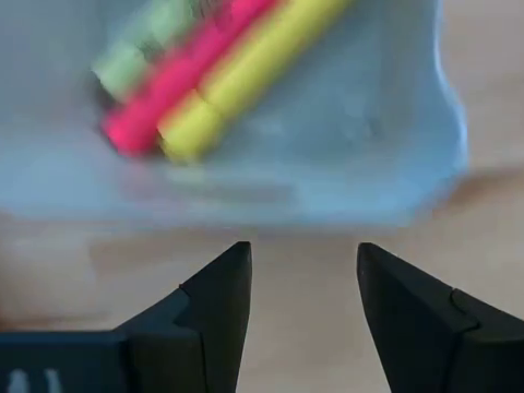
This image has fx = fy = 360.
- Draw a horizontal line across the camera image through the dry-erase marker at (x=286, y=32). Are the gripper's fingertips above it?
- no
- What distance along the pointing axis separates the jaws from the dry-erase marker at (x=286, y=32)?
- 0.06 m
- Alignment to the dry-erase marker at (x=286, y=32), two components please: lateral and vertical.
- left: 0.01 m, up: 0.07 m
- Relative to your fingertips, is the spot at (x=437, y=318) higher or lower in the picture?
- lower
